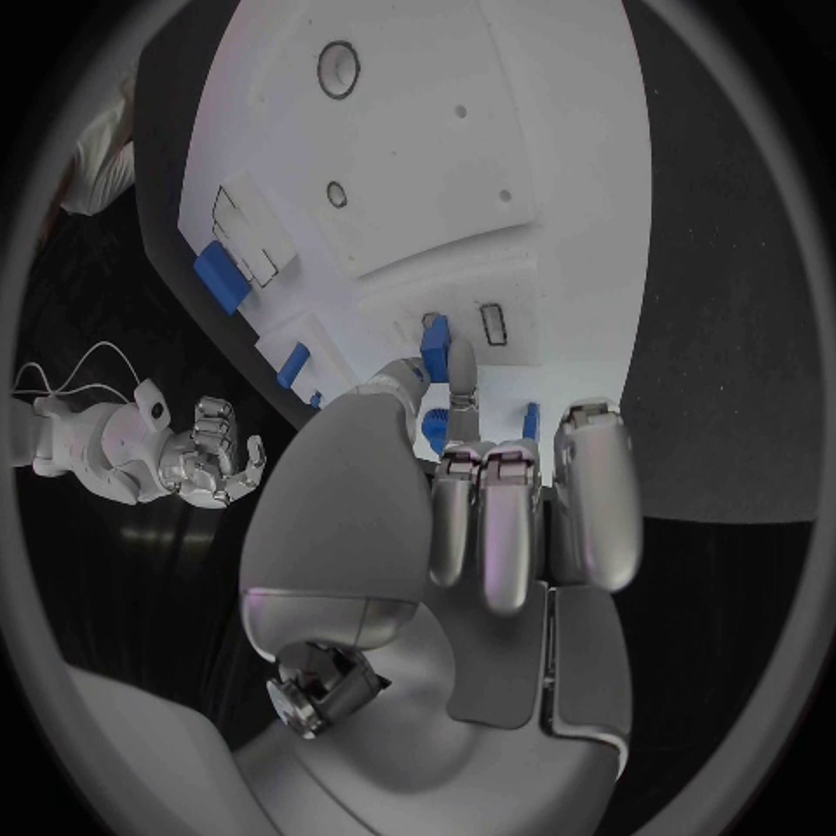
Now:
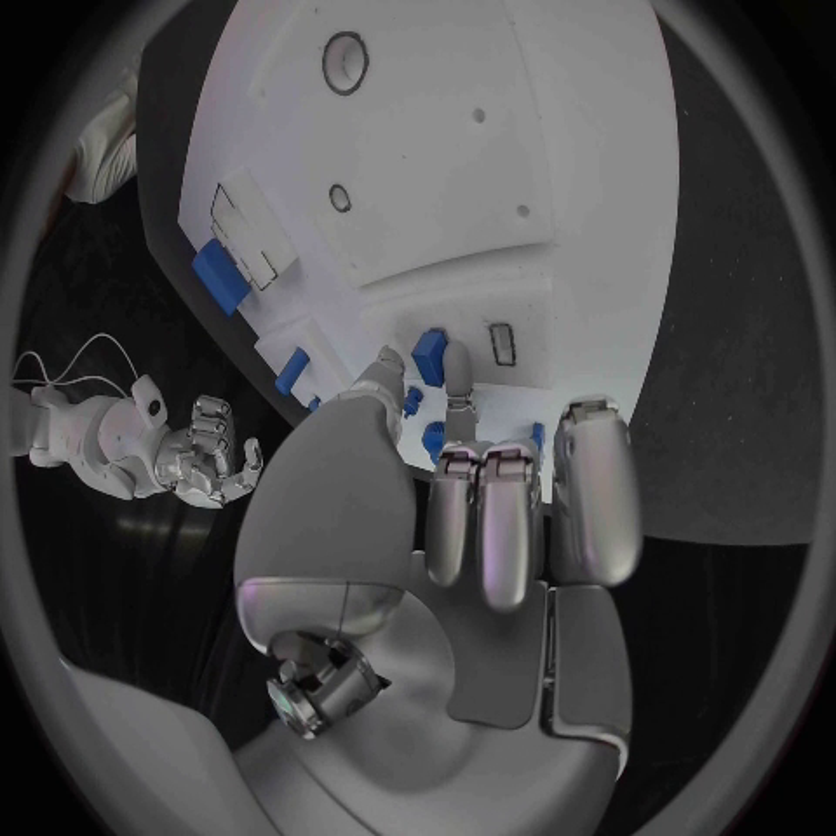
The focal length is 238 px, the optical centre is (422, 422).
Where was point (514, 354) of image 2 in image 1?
[505, 333]
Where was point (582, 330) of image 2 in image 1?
[569, 306]
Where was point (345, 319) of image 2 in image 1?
[344, 311]
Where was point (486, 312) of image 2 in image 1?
[477, 294]
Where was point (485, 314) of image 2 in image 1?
[475, 296]
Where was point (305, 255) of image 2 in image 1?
[304, 251]
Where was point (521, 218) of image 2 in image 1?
[504, 203]
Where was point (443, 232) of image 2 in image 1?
[433, 221]
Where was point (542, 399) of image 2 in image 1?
[534, 377]
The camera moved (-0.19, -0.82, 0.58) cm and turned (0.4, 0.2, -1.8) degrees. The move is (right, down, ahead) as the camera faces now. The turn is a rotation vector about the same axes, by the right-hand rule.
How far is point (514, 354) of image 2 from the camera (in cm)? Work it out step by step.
Same point in image 1: (505, 333)
Lens distortion: too large to triangulate
Depth ≈ 11.7 cm
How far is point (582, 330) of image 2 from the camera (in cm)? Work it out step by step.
Same point in image 1: (569, 306)
Lens distortion: too large to triangulate
Depth ≈ 9.5 cm
